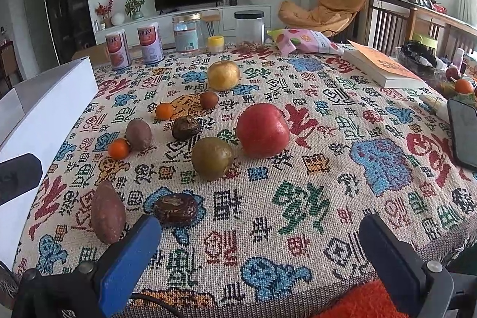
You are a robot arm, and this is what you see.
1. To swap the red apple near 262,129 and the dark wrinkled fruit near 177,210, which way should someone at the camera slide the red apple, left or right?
left
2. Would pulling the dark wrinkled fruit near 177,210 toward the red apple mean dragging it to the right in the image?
yes
